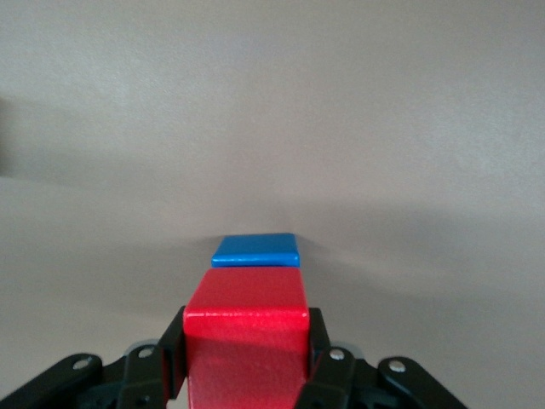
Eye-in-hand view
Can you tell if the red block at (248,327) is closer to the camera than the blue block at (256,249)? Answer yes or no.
Yes
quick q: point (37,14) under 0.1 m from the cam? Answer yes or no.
No
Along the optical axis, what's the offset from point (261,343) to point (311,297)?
0.100 m
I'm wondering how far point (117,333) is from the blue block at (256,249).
0.132 m
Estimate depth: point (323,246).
0.229 m
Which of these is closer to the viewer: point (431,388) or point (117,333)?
Point (431,388)
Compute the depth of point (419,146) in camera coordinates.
0.219 m
